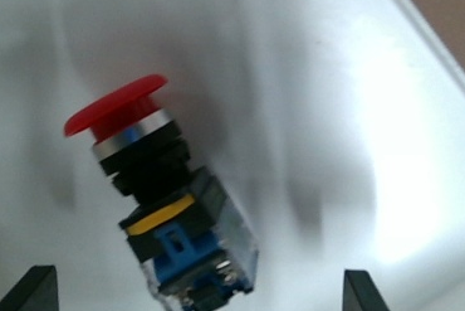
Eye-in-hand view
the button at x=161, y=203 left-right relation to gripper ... Left
